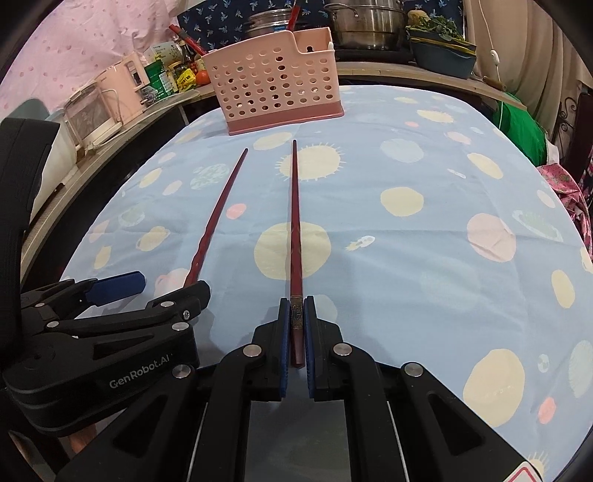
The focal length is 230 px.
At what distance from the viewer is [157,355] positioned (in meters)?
0.067

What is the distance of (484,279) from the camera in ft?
0.364

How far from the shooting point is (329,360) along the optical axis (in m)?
0.073

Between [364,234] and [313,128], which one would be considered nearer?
[364,234]

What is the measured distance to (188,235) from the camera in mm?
189

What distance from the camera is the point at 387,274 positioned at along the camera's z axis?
13.1cm

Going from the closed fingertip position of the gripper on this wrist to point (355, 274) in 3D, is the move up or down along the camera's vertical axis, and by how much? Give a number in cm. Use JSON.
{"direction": "up", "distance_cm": 2.1}

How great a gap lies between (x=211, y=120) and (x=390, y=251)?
0.476 m

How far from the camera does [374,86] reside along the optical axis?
0.405m

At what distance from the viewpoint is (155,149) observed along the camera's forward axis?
59.1 centimetres

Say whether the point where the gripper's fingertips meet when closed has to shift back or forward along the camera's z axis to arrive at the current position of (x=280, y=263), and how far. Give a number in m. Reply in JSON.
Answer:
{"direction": "forward", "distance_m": 0.023}

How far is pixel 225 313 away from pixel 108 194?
0.691 meters

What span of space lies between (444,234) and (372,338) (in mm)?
90

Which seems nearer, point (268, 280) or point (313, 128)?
point (268, 280)

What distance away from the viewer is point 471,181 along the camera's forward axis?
16.4cm

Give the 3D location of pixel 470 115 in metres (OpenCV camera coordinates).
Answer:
(0.313, -0.243, 0.276)

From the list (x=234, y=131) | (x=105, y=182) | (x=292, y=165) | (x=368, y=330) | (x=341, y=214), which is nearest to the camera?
(x=368, y=330)

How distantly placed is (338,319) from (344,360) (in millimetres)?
52

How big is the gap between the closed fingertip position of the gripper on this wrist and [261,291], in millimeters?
28

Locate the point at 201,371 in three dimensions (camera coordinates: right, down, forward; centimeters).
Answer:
(-3.3, 4.2, 6.6)

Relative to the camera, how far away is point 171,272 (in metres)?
0.167

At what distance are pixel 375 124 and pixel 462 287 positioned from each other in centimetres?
23.4

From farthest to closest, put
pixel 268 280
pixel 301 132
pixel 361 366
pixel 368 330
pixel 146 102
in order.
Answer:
1. pixel 146 102
2. pixel 301 132
3. pixel 268 280
4. pixel 368 330
5. pixel 361 366

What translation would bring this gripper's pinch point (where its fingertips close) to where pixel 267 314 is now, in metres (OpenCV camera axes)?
(-0.019, 0.002, 0.002)

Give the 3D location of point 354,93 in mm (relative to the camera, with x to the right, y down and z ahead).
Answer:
(112, -309, 373)

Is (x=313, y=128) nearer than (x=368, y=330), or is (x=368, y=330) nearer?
(x=368, y=330)

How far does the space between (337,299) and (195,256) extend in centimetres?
11.3
